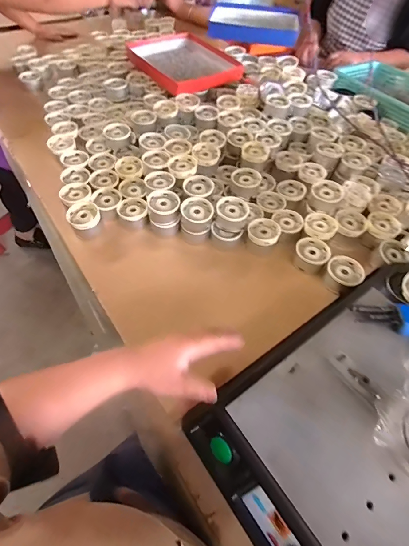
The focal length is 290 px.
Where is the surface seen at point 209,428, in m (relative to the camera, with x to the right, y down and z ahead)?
(0.007, 0.227, 0.432)

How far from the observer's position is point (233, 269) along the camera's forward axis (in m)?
0.610

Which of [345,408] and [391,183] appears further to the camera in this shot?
[391,183]

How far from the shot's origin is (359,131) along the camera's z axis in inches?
33.14

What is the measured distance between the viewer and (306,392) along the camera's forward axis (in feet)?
1.356

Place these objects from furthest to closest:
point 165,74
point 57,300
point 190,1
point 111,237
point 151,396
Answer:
point 190,1 → point 57,300 → point 165,74 → point 111,237 → point 151,396

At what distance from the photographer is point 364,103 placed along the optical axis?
942 mm

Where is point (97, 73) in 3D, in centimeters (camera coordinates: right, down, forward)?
(-38.4, -71.4, 104.2)

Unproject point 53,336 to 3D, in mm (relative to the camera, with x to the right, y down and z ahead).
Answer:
(-682, 284, 1313)

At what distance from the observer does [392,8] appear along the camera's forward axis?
113.7cm

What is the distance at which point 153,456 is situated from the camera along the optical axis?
444 mm

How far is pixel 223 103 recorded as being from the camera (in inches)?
34.02

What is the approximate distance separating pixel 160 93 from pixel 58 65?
49.1 centimetres

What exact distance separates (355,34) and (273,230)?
120.1cm

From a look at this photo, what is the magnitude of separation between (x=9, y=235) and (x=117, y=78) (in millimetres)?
995

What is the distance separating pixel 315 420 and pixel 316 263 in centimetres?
31.6

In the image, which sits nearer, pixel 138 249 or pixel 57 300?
pixel 138 249

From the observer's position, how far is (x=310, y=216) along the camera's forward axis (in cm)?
67.0

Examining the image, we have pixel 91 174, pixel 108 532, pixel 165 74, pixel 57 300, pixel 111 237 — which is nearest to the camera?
pixel 108 532

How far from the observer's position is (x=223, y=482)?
0.403 m

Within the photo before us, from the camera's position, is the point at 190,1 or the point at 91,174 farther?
the point at 190,1

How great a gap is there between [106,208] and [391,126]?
0.879m

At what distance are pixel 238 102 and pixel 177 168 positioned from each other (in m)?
0.358
